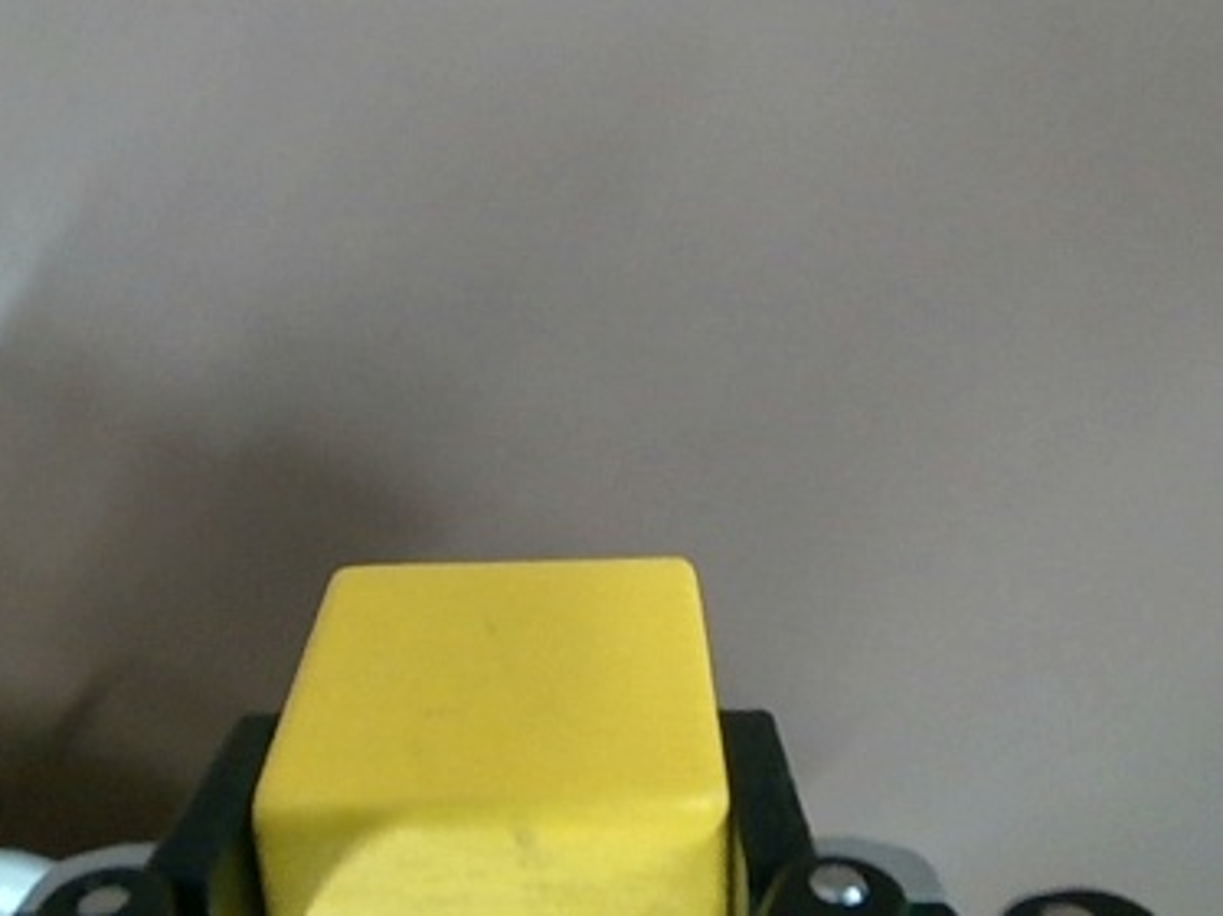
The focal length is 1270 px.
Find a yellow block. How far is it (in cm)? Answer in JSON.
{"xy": [495, 799], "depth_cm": 12.3}
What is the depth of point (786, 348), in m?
0.431
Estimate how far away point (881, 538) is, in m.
0.462
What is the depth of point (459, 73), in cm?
38.7
